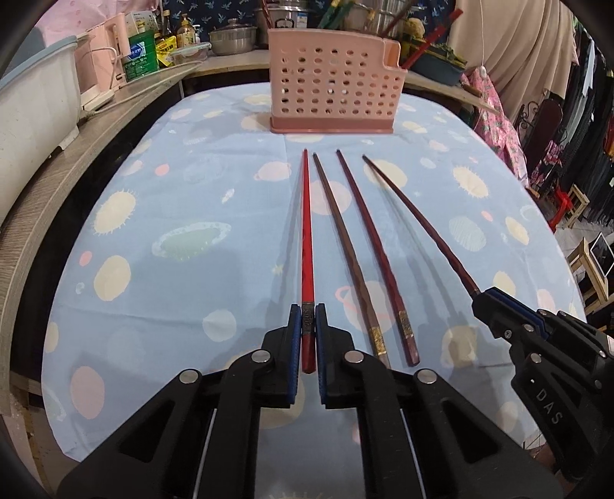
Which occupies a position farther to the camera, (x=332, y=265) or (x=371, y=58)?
(x=371, y=58)

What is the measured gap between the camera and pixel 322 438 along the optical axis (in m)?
0.108

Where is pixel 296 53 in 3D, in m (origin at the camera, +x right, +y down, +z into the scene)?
(-0.013, -0.225, 0.203)

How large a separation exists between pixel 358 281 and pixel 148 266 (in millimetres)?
174

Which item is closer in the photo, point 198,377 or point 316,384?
point 198,377

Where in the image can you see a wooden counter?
(96, 127)

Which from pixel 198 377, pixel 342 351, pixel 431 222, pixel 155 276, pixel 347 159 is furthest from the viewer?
pixel 347 159

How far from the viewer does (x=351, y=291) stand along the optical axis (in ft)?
0.548

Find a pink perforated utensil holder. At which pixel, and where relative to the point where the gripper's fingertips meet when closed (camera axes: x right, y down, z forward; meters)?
[332,82], offset (0.030, -0.242, 0.110)

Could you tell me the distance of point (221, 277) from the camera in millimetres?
168

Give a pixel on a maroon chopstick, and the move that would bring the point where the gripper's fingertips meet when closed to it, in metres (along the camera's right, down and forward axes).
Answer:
(375, 240), offset (0.056, -0.041, 0.061)

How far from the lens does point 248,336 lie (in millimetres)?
145

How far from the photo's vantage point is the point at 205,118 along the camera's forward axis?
324mm

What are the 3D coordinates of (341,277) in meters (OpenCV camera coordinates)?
(0.025, 0.021, 0.173)

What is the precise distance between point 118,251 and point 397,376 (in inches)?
9.48

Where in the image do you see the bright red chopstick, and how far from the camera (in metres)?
(306,230), 0.184 metres

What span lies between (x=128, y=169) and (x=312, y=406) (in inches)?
13.80

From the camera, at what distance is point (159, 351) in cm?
13.0

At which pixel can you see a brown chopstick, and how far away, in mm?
[342, 238], 193 mm

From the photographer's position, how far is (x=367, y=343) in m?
0.145

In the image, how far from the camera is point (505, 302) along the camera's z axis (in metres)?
0.107

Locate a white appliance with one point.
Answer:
(35,99)

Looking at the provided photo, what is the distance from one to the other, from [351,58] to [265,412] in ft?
1.147
